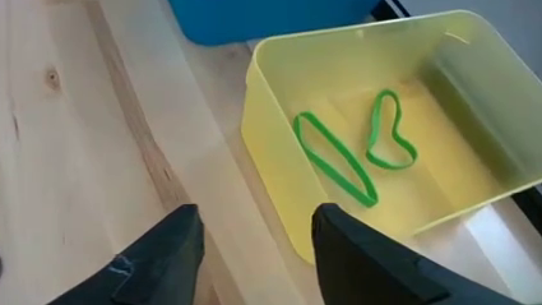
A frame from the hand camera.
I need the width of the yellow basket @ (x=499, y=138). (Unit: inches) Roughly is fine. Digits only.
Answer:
7
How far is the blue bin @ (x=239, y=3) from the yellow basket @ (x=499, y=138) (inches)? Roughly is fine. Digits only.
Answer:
8
